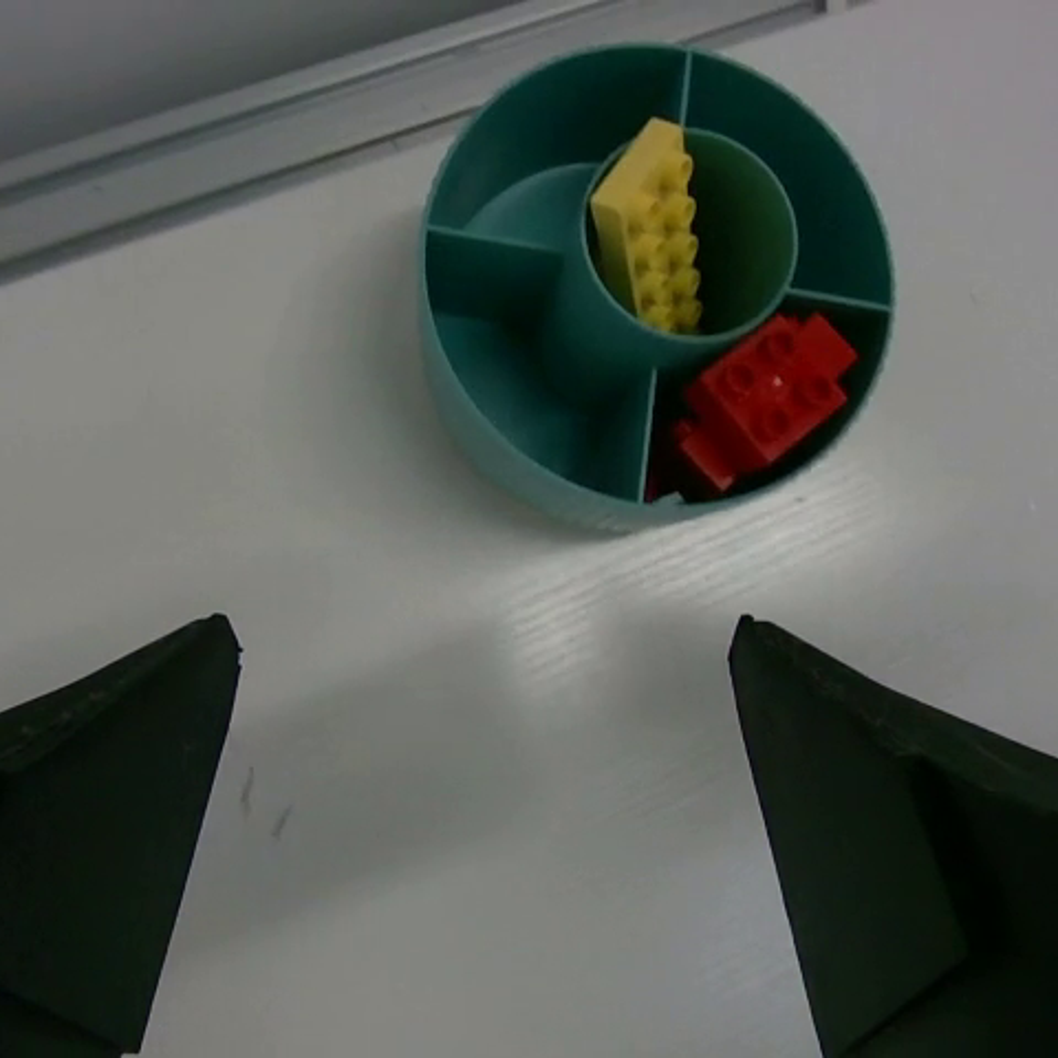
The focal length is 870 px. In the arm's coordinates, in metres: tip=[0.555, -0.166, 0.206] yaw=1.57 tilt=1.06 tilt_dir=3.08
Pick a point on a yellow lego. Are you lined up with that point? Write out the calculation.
Yellow lego: at (640, 203)
Where the gripper would land if it went straight down: (450, 667)
Offset right in the picture ≈ 0.045 m
Offset up in the picture ≈ 0.117 m
Picture right, in the arm's axes = (cos(yaw), sin(yaw)) = (cos(1.57), sin(1.57)) = (0.001, 1.000)
Picture up, in the arm's axes = (-sin(yaw), cos(yaw)) = (-1.000, 0.001)
Move = offset right * picture right + offset up * picture up = 0.045 * (0.001, 1.000) + 0.117 * (-1.000, 0.001) = (-0.117, 0.045) m
New position = tip + move = (0.555, -0.166) + (-0.117, 0.045) = (0.438, -0.121) m
Length of the move = sqrt((-0.117)^2 + 0.045^2) = 0.125 m
Lined up (within 0.02 m)? 0.125 >= 0.02, so no
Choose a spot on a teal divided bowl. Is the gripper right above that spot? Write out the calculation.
Teal divided bowl: at (552, 384)
Where the gripper would land if it went straight down: (450, 667)
Offset right in the picture ≈ 0.035 m
Offset up in the picture ≈ 0.102 m
Picture right, in the arm's axes = (cos(yaw), sin(yaw)) = (cos(1.57), sin(1.57)) = (0.001, 1.000)
Picture up, in the arm's axes = (-sin(yaw), cos(yaw)) = (-1.000, 0.001)
Move = offset right * picture right + offset up * picture up = 0.035 * (0.001, 1.000) + 0.102 * (-1.000, 0.001) = (-0.102, 0.035) m
New position = tip + move = (0.555, -0.166) + (-0.102, 0.035) = (0.453, -0.131) m
Length of the move = sqrt((-0.102)^2 + 0.035^2) = 0.108 m
Lined up (within 0.02 m)? 0.108 >= 0.02, so no
